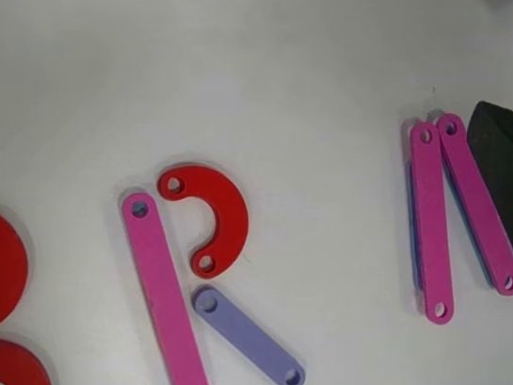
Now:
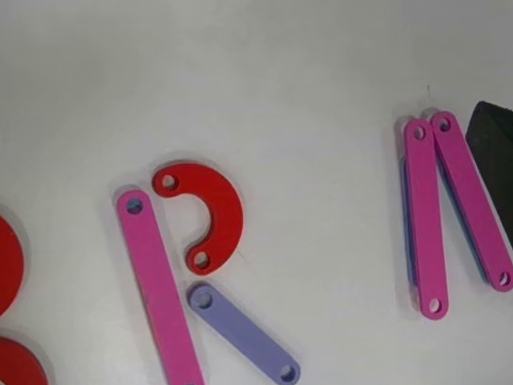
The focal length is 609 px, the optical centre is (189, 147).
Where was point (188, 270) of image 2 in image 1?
[193, 274]
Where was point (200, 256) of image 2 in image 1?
[205, 259]
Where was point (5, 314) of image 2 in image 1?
[8, 318]
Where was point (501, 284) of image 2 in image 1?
[506, 288]
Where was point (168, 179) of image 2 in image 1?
[173, 182]
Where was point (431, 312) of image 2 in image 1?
[437, 316]
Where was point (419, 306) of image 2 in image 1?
[424, 310]
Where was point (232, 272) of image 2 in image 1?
[237, 275]
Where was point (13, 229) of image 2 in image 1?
[17, 231]
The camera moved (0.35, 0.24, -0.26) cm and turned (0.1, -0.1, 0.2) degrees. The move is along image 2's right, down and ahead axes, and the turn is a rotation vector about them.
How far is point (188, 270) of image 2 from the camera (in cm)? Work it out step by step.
Match in image 1: (193, 274)
Lens distortion: small
Corrected for the turn = (193, 274) rotated by (-0.1, 0.1, -0.2) degrees = (195, 275)
Shift in x = 195 − 188 = 7 px, too small to triangulate
Estimated depth ≈ 36.8 cm
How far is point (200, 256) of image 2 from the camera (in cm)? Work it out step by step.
Match in image 1: (205, 259)
Lens distortion: small
Corrected for the turn = (205, 259) rotated by (-0.1, 0.1, -0.2) degrees = (206, 260)
Shift in x = 206 − 200 = 6 px, too small to triangulate
Estimated depth ≈ 36.8 cm
